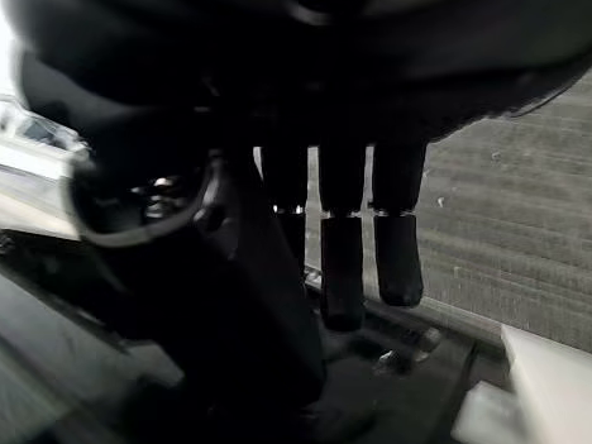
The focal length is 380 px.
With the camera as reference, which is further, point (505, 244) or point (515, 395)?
point (505, 244)

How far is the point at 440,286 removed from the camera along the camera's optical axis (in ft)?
2.07

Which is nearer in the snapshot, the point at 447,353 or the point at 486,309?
the point at 447,353

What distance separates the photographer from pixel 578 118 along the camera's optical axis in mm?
590

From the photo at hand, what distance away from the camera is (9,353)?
0.359 ft

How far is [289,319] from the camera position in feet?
0.23

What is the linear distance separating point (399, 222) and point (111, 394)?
9.4 cm

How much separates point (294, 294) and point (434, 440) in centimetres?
7.7

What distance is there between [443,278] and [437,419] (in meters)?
0.55

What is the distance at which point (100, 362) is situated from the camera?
0.10 meters

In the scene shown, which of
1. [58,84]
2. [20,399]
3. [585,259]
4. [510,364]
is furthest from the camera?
[585,259]

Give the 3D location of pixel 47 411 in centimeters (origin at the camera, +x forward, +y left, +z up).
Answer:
(8.7, 5.8, -4.5)

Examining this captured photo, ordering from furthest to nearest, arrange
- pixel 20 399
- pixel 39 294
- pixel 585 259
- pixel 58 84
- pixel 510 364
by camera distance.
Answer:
pixel 585 259, pixel 510 364, pixel 39 294, pixel 20 399, pixel 58 84

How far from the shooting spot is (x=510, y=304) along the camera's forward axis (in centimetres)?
58.0

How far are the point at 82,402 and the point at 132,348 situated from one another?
2.1cm

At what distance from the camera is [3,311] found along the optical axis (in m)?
0.12

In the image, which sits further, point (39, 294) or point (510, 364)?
point (510, 364)

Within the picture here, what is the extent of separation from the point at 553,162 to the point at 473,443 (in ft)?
1.99

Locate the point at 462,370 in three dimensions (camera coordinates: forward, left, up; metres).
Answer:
(0.156, -0.070, -0.062)

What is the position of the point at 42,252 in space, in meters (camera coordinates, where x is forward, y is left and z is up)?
(0.146, 0.096, -0.012)

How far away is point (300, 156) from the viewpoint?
0.13 metres

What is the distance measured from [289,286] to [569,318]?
0.63 m

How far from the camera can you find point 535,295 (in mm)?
568
